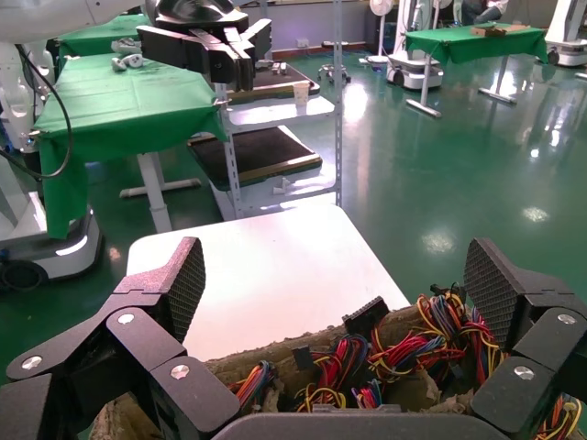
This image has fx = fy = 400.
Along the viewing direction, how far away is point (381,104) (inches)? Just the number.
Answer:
148.7
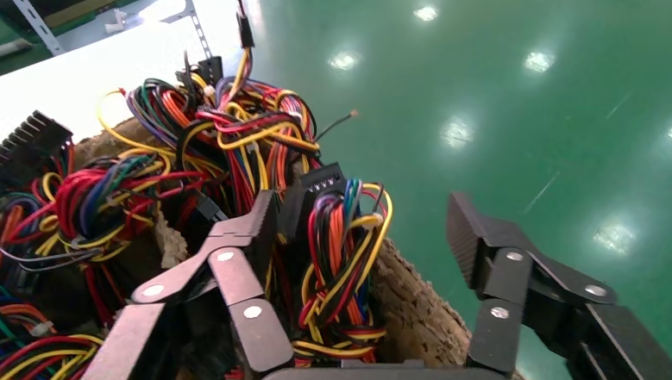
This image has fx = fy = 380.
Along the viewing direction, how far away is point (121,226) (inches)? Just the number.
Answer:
7.7
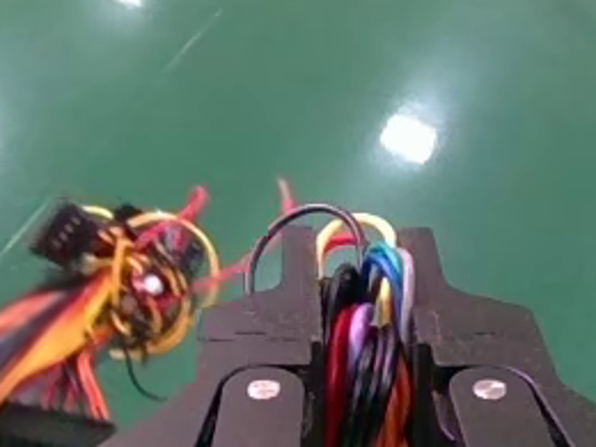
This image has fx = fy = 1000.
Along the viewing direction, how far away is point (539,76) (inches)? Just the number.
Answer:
100.7
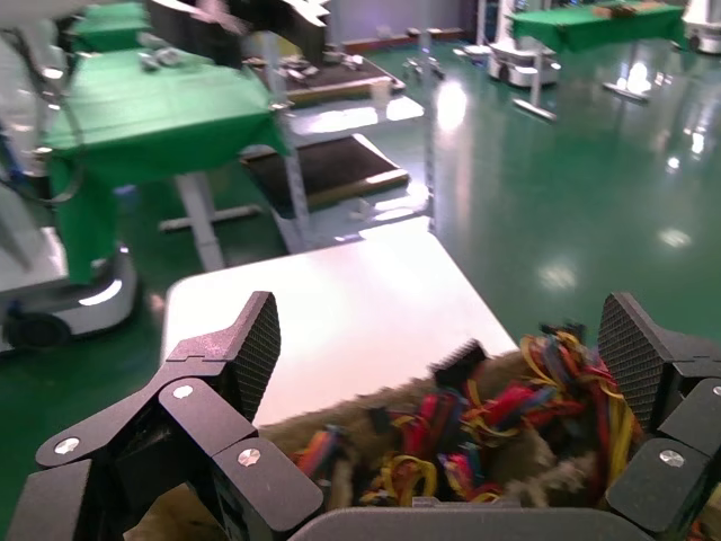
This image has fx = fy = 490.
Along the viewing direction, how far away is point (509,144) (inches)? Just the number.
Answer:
119.8
